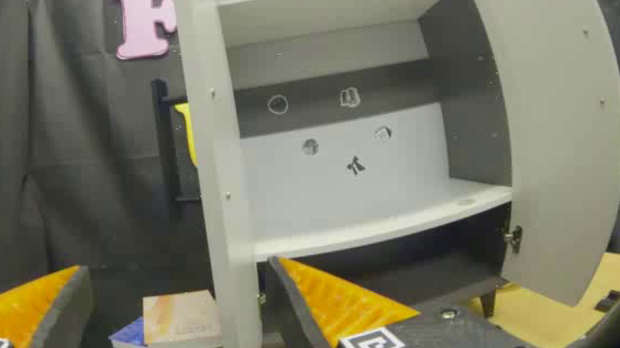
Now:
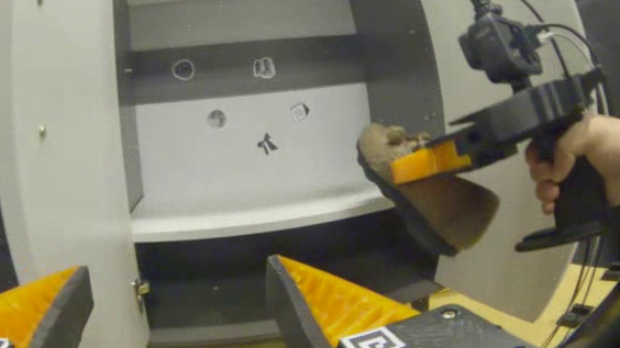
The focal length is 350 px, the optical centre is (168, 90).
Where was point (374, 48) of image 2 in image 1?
[445, 70]
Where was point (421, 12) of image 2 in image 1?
[484, 43]
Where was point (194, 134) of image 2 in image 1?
[290, 162]
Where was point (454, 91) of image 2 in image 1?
[513, 115]
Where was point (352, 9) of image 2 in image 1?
[423, 34]
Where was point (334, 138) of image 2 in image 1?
[415, 156]
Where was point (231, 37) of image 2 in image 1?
[320, 71]
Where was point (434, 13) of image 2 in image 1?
[495, 46]
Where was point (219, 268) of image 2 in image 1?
hidden
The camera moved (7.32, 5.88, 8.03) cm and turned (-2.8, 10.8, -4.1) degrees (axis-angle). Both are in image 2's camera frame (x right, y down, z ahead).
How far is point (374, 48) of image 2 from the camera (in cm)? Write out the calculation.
Same point in image 1: (445, 70)
Lens distortion: too large to triangulate
Depth by eye ≈ 61.4 cm
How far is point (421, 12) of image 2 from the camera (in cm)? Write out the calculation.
Same point in image 1: (484, 43)
Lens distortion: too large to triangulate
Depth by eye ≈ 42.5 cm
